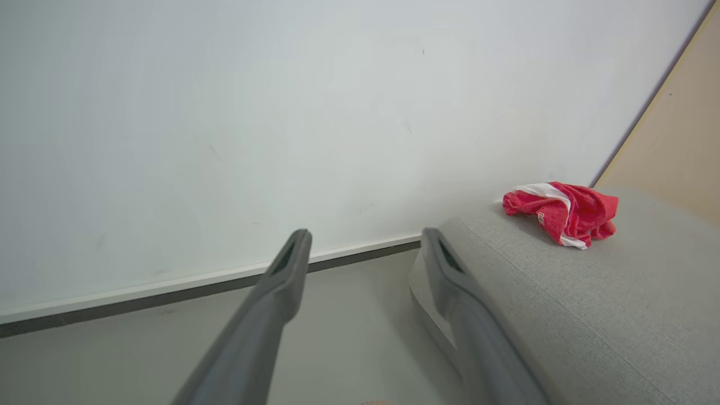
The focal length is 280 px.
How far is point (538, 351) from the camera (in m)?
0.422
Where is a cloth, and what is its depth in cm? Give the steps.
Pixel: (574, 210)
Edges: (554, 239), (565, 183)
Apparent span = sqrt((565 - 554)**2 + (239 - 183)**2) = 57 px
True span ~ 11.0 cm
Depth = focal length * true span / apparent span = 280 * 11.0 / 57 = 54.0 cm
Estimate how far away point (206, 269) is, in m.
0.640
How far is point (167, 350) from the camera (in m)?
0.550
